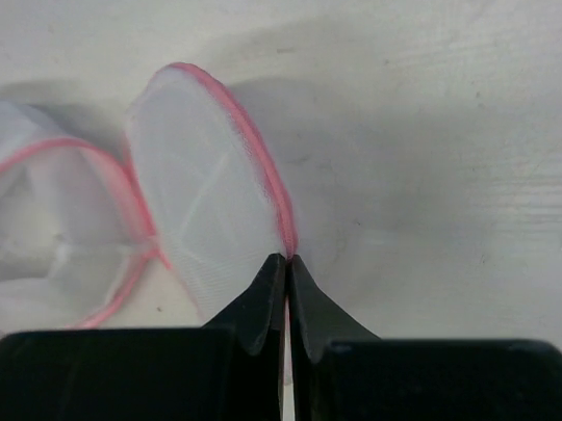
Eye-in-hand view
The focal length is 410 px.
If I'm looking through this camera, how far away is the spot at pixel (231,132)? Roughly is fine. Tell me briefly. The spot at pixel (231,132) sits about 201 millimeters away.
What is the depth value of the spot at pixel (313,211)? Roughly is fine. Tell me briefly. 225 millimeters, roughly.
Which of the spot at pixel (276,140) and the spot at pixel (120,207) is at the front, depth-wise? Tell me briefly. I'd say the spot at pixel (276,140).
between the spot at pixel (175,9) and the spot at pixel (469,24) which is further from camera
Tell me briefly. The spot at pixel (175,9), it's more distant.
What distance is the spot at pixel (465,310) from the camera at? Roughly is fine. Tell me briefly. About 210 millimeters from the camera.
